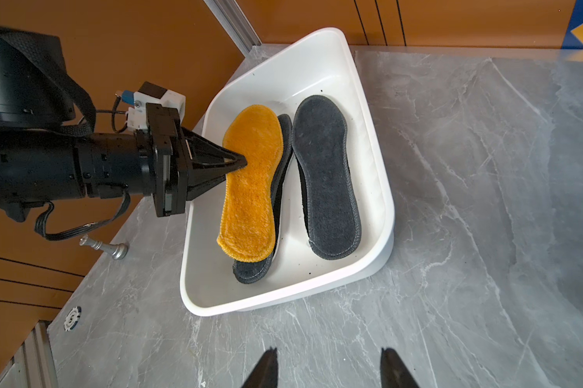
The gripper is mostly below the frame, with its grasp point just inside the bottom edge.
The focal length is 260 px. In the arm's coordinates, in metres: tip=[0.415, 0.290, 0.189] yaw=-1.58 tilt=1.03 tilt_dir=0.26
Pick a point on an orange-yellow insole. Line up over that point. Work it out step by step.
Orange-yellow insole: at (252, 180)
Where the gripper would land: (409, 369)
Error right in the image ≈ -0.152 m
Error up in the image ≈ 0.191 m
Image right, in the arm's axes = (cos(yaw), sin(yaw)) = (cos(-1.58), sin(-1.58)) = (-0.009, -1.000)
Image up, in the arm's axes = (-sin(yaw), cos(yaw)) = (1.000, -0.009)
Move = error right × image right + error up × image up = -0.152 × (-0.009, -1.000) + 0.191 × (1.000, -0.009) = (0.192, 0.150) m
Goal = tip + move = (0.415, 0.290) + (0.192, 0.150) = (0.607, 0.440) m
Length of the move = √(0.192² + 0.150²) = 0.244 m
Lined up to begin with (within 0.02 m)? 0.244 ≥ 0.02, so no
